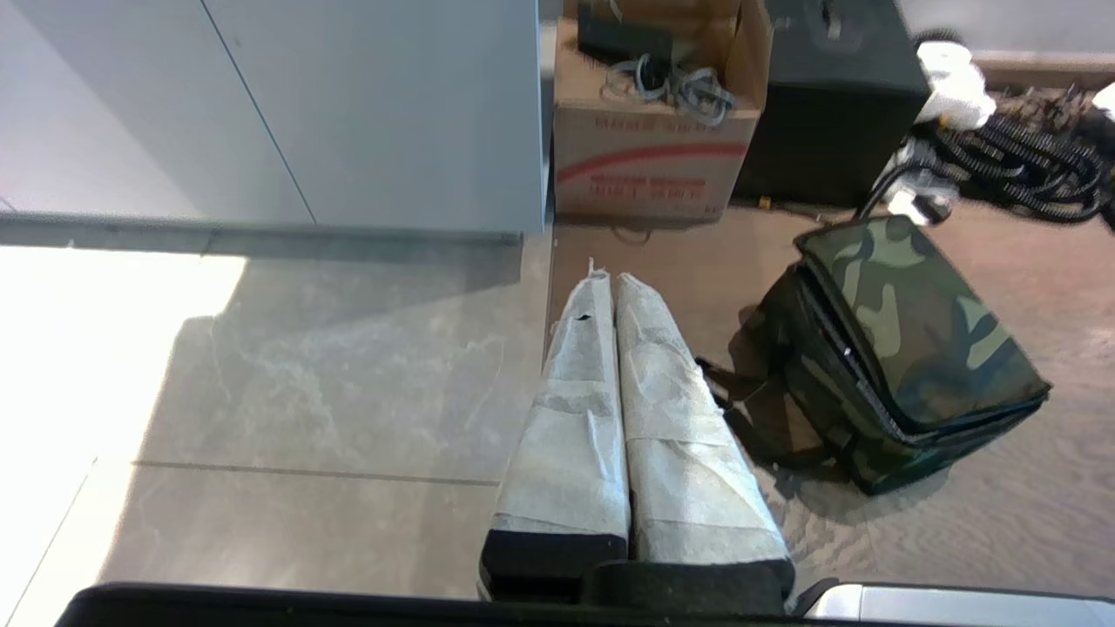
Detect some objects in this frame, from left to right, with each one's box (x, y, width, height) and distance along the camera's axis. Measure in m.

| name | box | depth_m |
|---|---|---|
| white cabinet | [0, 0, 313, 226] | 0.651 |
| white cabinet | [206, 0, 339, 232] | 0.644 |
| cardboard box | [553, 0, 218, 221] | 0.864 |
| black power adapter | [578, 3, 95, 61] | 0.824 |
| gray cable | [605, 54, 131, 72] | 0.801 |
| black box | [733, 0, 197, 207] | 0.804 |
| camouflage bag | [745, 216, 306, 278] | 0.649 |
| black braided cable | [856, 114, 256, 110] | 1.010 |
| white plastic bag | [916, 41, 80, 90] | 0.987 |

